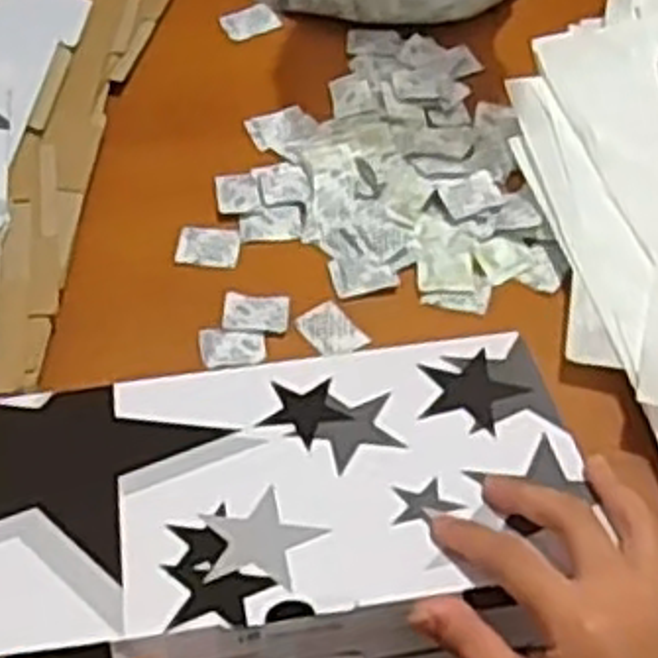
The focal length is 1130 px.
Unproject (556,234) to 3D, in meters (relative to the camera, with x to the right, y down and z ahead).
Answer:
(0.142, -0.059, 0.716)

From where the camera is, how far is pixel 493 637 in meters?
0.455

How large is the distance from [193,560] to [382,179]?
33.5 cm

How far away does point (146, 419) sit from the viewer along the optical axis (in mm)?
539

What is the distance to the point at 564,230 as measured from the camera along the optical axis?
715 millimetres

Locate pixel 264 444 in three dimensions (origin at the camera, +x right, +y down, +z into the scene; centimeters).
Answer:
(-3.0, 5.3, 52.6)

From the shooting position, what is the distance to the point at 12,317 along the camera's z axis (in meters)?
0.666

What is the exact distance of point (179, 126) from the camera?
2.554ft

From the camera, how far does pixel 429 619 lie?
1.509 feet

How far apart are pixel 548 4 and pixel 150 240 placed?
0.360 m

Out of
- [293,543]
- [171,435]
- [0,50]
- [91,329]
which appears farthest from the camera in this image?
[0,50]

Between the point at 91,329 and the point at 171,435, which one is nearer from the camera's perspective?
the point at 171,435

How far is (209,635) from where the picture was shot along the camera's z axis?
45.8 cm

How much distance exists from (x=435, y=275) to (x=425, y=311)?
25 mm

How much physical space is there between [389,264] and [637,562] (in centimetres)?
29.7

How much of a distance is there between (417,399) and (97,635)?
0.183m

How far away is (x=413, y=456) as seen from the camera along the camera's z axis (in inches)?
20.49

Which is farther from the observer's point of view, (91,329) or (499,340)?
(91,329)

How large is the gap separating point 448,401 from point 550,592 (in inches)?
4.95

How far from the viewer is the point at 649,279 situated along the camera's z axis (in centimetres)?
69.3

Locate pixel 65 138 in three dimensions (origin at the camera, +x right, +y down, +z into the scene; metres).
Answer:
(-0.178, -0.128, 0.746)

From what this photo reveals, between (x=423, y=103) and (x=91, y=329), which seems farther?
(x=423, y=103)

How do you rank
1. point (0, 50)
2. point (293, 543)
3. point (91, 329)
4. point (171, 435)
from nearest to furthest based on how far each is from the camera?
point (293, 543) < point (171, 435) < point (91, 329) < point (0, 50)
